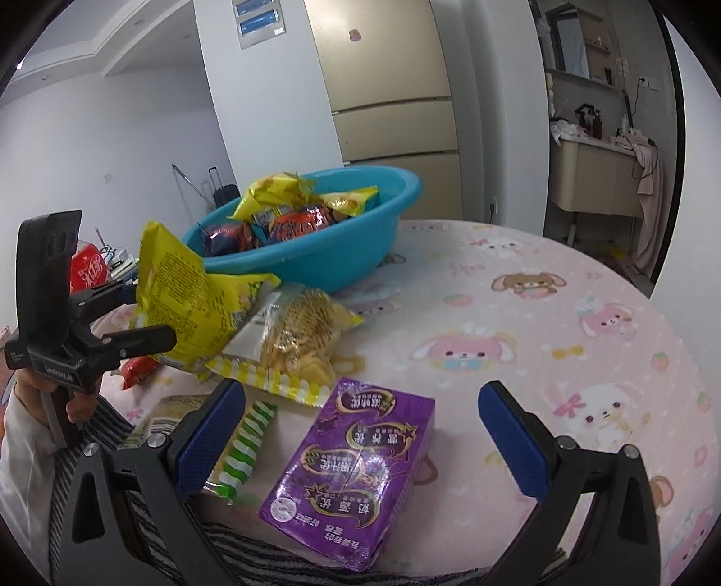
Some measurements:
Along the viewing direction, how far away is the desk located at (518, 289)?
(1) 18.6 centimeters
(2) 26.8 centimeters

2

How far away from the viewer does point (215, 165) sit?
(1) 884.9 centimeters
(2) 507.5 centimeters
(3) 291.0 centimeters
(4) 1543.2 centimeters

3

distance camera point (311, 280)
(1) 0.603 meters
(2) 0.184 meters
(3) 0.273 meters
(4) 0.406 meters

3

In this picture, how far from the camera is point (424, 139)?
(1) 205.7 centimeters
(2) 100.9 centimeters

2

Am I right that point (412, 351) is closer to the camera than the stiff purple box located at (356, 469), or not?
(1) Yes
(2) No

2

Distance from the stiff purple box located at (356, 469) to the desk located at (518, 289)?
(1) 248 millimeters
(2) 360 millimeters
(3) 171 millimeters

1

